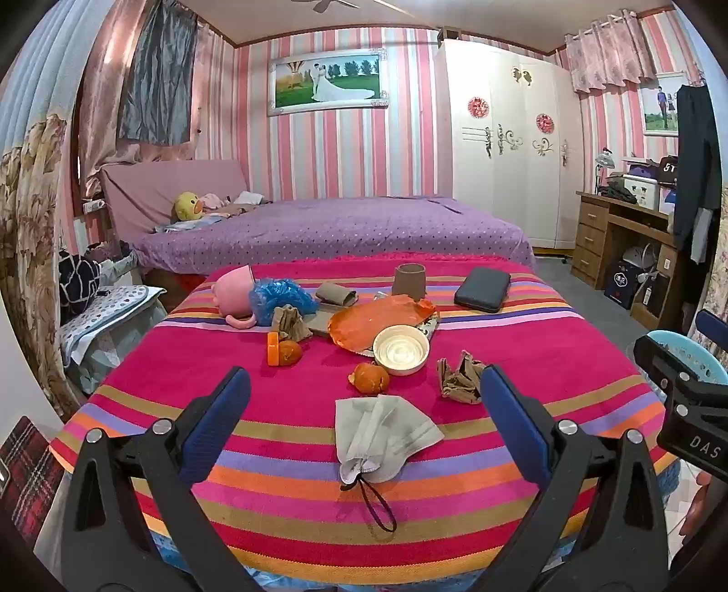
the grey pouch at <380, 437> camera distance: 19.0 cm.
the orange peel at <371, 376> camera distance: 26.1 cm.
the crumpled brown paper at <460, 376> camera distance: 23.8 cm.
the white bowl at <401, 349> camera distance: 30.4 cm.
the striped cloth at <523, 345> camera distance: 32.0 cm.
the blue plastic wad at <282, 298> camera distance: 37.8 cm.
